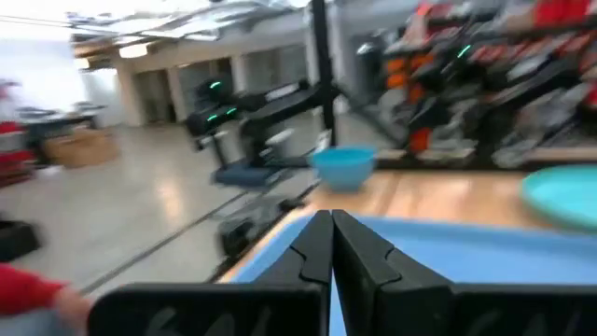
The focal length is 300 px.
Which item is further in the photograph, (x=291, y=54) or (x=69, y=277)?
(x=291, y=54)

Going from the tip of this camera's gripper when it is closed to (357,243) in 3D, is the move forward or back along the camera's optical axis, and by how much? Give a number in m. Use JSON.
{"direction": "back", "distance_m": 0.032}

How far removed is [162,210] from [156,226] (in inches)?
13.54

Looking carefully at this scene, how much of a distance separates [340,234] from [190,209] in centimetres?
298.9

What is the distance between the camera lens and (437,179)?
2.193ft

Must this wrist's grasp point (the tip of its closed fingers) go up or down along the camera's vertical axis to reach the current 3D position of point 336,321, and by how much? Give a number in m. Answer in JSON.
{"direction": "down", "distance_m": 0.144}

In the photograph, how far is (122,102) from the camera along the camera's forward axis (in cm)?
548.8

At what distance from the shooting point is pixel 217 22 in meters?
5.09

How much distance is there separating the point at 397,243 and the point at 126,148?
576.5 cm

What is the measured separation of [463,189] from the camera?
604 millimetres

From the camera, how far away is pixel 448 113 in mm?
560

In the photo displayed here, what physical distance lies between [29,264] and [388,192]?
2794 millimetres

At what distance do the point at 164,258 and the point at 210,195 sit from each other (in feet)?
3.59

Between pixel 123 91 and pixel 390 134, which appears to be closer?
pixel 390 134

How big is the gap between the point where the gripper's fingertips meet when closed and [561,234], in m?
0.42

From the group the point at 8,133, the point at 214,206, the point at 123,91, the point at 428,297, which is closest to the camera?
the point at 428,297

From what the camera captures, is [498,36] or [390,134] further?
[498,36]

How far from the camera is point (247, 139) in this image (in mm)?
912

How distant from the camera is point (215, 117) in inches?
33.96

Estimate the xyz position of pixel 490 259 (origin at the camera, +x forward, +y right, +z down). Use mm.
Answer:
(386, 247, 116)

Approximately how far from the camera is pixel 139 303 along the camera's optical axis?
3.5 cm

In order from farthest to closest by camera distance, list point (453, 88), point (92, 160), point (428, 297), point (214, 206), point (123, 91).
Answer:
point (123, 91), point (92, 160), point (214, 206), point (453, 88), point (428, 297)

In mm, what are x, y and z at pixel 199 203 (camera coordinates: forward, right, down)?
(2995, -988, 332)

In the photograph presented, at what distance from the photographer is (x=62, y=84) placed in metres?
4.57

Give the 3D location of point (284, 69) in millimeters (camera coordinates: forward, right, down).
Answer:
(5212, -254, -1725)

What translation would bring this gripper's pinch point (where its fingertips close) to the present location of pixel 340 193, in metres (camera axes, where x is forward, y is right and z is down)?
(0.551, 0.081, 0.034)

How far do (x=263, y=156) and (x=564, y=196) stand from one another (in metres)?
0.70
